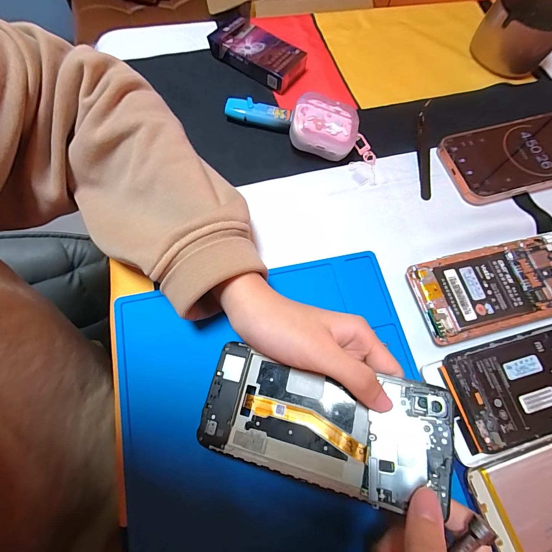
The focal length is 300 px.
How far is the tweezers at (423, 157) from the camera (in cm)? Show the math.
Edge pixels: (425, 102), (425, 200)
Physical span parallel to the image plane ≈ 10.5 cm
Apparent span = 200 - 102 = 98 px
Depth = focal length × physical span / apparent span = 300 × 10.5 / 98 = 32.1 cm
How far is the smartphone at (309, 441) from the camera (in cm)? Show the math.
Edge pixels: (205, 403), (453, 457)
Physical span parallel to the image plane ≈ 15.8 cm
Apparent span = √((453 - 205)² + (457 - 403)²) = 254 px
Depth = focal length × physical span / apparent span = 300 × 15.8 / 254 = 18.7 cm
